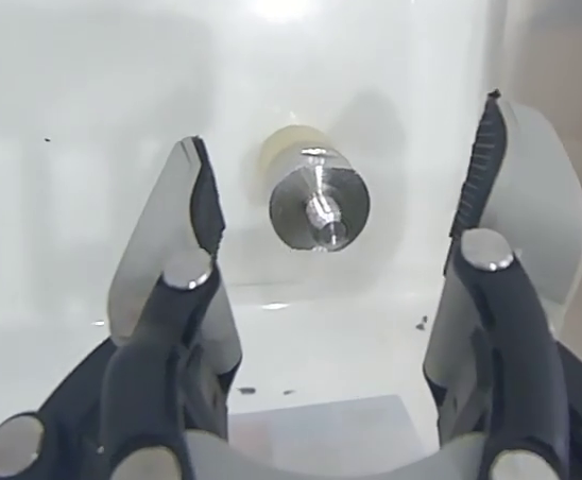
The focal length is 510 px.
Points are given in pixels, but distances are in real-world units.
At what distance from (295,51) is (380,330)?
10.7 cm

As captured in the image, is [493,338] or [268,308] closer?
[493,338]

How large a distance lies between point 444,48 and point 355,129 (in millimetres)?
41

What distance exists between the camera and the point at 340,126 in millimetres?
165

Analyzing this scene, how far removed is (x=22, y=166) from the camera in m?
0.160

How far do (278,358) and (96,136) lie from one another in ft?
0.324

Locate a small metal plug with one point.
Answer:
[321,210]

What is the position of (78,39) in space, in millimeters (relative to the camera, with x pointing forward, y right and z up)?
(146, -62, 57)

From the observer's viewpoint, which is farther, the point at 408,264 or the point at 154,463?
the point at 408,264

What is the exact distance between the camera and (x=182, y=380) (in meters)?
0.079

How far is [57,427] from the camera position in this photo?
8.1 centimetres

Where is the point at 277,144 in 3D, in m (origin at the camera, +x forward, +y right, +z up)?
(0.158, -0.005, 0.029)

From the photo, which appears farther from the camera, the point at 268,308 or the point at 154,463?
the point at 268,308

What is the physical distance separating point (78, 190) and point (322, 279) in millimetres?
84

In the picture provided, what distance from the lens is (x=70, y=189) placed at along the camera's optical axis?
16.4 cm

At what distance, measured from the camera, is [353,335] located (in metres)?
0.196

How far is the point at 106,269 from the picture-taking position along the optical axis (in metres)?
0.176

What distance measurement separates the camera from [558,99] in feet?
0.437
